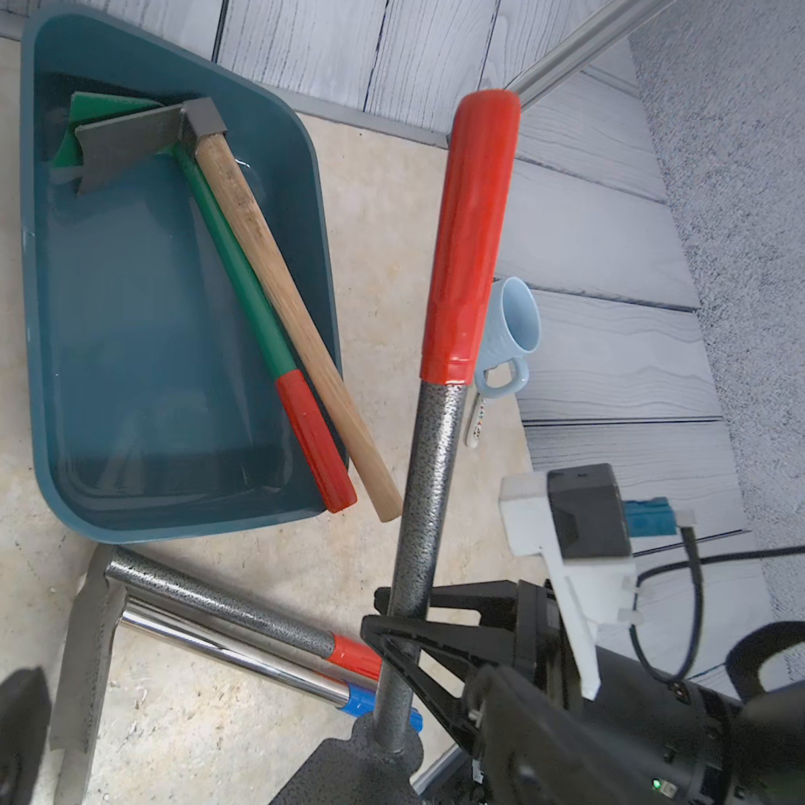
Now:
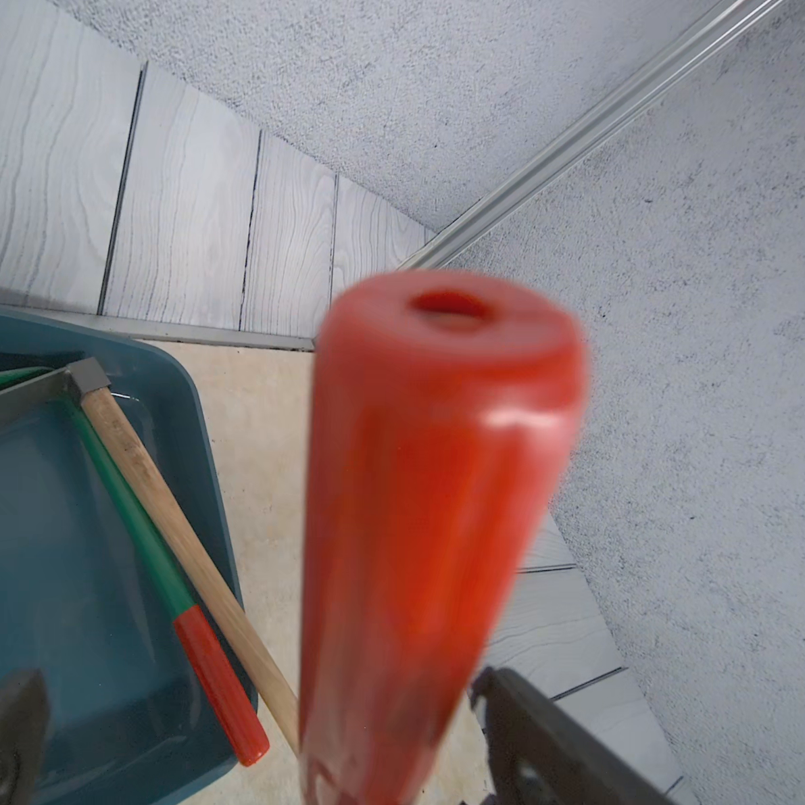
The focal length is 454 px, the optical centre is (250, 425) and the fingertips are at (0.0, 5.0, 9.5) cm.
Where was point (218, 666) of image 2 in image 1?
[315, 425]
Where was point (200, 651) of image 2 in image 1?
[299, 410]
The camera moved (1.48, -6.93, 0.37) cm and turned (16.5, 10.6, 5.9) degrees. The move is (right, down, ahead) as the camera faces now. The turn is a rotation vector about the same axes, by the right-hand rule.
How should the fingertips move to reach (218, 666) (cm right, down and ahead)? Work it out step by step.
Match in image 1: (315, 425)
Lens distortion: small, but non-square pixels can throw off triangulation
Depth ≈ 33.7 cm
Right of the camera ≈ -2.4 cm
Down from the camera ≈ 16.7 cm
Offset = (right, down, depth) - fingertips = (-2.4, 16.7, 33.7) - (0.0, 5.0, 9.5) = (-2.4, 11.7, 24.2) cm
If I closed now, would that point be between the fingertips? no
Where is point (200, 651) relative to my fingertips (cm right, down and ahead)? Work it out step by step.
Match in image 1: (299, 410)
Lens distortion: small, but non-square pixels can throw off triangulation
Depth ≈ 33.9 cm
Right of the camera ≈ -3.7 cm
Down from the camera ≈ 15.7 cm
Offset = (right, down, depth) - fingertips = (-3.7, 15.7, 33.9) - (0.0, 5.0, 9.5) = (-3.7, 10.7, 24.4) cm
If I closed now, would that point be between the fingertips? no
